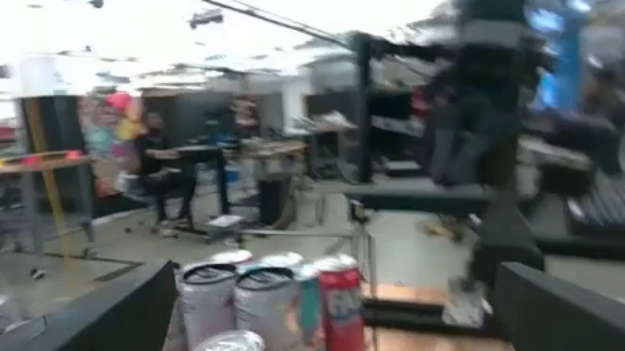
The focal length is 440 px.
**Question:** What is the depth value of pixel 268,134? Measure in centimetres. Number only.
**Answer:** 562

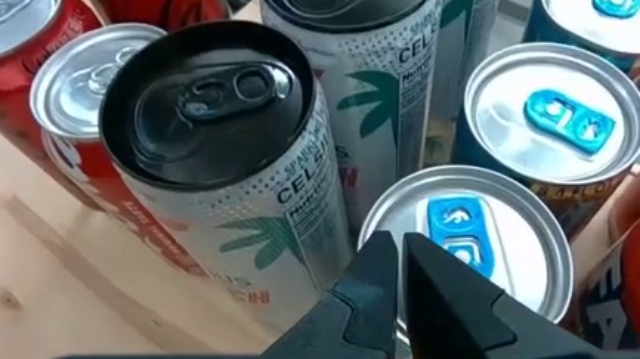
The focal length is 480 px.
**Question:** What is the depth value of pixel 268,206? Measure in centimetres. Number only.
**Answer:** 12

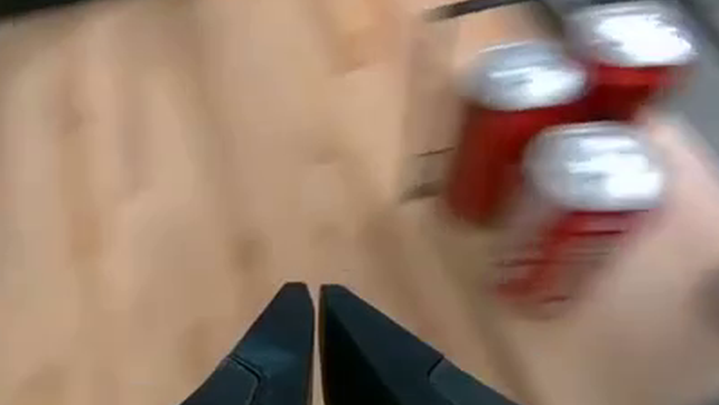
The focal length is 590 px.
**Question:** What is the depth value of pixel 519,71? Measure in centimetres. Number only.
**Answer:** 34

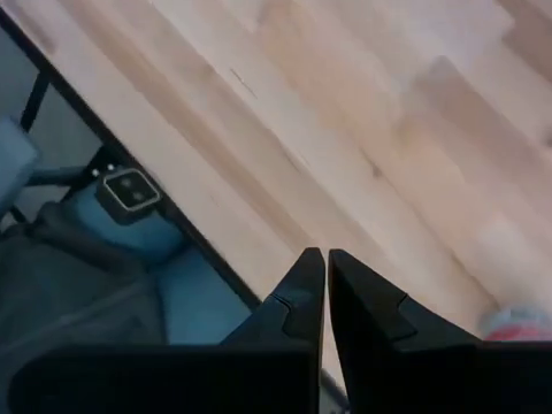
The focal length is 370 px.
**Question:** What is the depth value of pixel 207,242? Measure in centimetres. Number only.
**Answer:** 40

